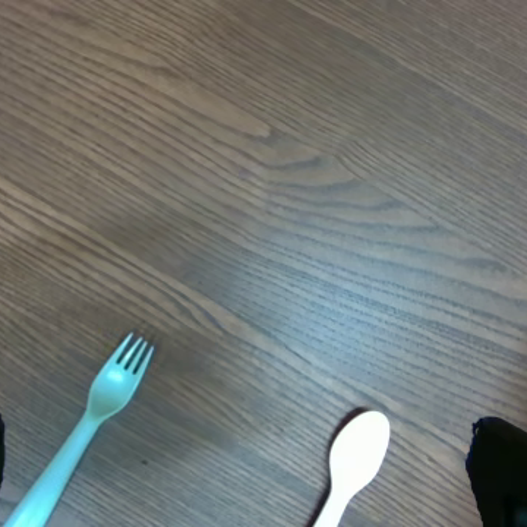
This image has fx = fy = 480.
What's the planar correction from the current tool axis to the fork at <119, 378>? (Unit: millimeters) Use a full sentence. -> The gripper should go 75 mm to the left and 122 mm down.
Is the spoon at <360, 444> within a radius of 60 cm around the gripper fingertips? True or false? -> true
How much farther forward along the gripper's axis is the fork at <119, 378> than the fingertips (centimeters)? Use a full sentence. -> The remaining forward travel before the fingers are even with the fork at <119, 378> is 16.5 cm.
